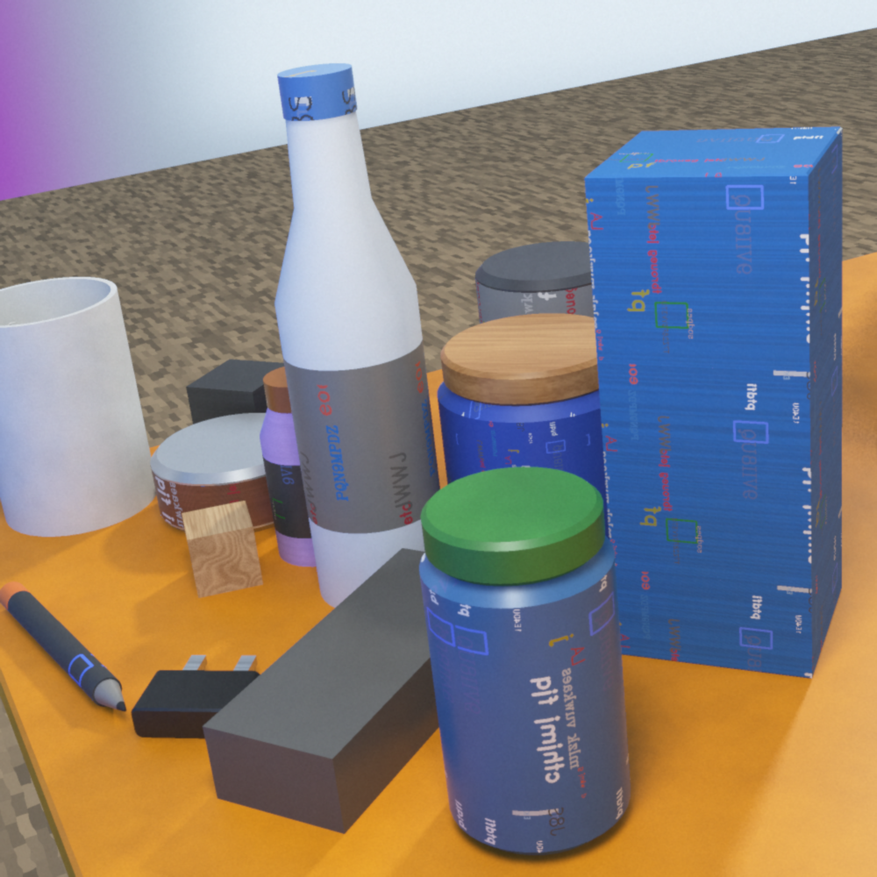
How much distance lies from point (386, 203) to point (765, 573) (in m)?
3.864

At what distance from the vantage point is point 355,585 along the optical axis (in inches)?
24.89

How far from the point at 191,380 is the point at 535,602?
268.3cm

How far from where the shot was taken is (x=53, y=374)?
2.340 feet

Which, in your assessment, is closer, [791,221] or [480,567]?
[480,567]

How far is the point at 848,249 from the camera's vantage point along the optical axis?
3.402 metres

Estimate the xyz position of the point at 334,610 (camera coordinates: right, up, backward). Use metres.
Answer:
(-0.042, -0.069, -0.579)

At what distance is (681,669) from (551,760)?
0.129 metres

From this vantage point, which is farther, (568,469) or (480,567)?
(568,469)

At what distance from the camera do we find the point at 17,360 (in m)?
0.708

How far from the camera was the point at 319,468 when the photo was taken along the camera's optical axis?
24.24 inches

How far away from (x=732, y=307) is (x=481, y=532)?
13.5 centimetres

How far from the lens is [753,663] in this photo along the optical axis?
1.840 ft

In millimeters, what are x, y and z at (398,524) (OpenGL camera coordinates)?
(-17, -37, -621)

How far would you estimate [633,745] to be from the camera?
0.527 meters

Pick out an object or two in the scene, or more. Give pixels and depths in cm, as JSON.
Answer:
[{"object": "jar", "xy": [526, 658], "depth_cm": 44.1}, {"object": "marker", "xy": [63, 646], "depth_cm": 61.5}]

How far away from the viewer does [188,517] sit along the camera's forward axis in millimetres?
678

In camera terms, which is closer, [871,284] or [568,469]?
[568,469]
